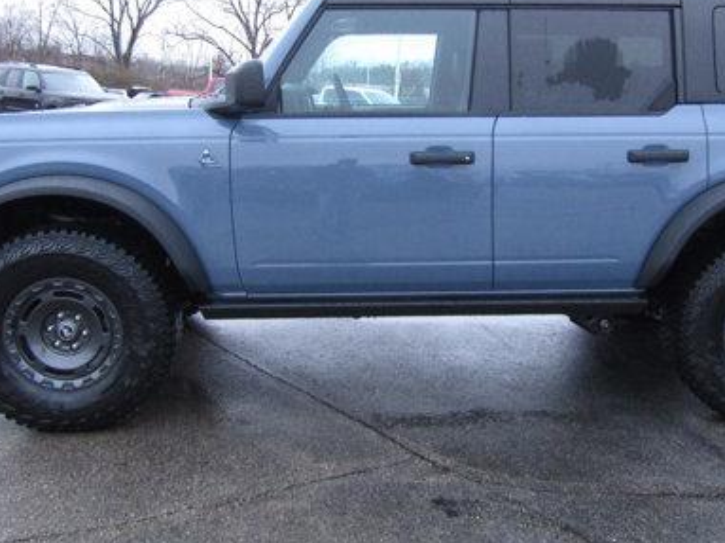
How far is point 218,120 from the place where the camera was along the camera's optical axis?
3.36 metres

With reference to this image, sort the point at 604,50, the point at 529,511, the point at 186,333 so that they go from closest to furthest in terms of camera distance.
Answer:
the point at 529,511
the point at 604,50
the point at 186,333

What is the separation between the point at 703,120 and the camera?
331 cm

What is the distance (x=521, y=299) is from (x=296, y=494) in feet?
4.37

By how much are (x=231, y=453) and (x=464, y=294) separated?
1247 mm

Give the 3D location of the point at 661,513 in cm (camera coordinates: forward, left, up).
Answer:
(285, -113, -91)

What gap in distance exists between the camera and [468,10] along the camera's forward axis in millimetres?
3370

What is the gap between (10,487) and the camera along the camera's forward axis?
3.07 m

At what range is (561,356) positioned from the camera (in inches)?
177

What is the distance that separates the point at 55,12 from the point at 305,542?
204 ft

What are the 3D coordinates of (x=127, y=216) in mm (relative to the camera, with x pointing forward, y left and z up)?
(3370, 1028, 247)

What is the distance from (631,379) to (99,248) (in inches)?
113

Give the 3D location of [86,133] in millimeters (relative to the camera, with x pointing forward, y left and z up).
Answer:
(3364, 1216, 615)

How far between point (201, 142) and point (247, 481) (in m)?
1.44

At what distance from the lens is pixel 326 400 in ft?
12.7

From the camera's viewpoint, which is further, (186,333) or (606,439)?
(186,333)

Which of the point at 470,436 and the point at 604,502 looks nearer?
the point at 604,502

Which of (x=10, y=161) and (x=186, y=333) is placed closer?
(x=10, y=161)

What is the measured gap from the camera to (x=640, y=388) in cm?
405

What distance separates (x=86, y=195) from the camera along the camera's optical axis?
3.29 meters

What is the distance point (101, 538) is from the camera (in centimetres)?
274

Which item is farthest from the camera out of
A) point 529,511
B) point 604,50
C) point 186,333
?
point 186,333

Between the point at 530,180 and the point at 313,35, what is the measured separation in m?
1.19
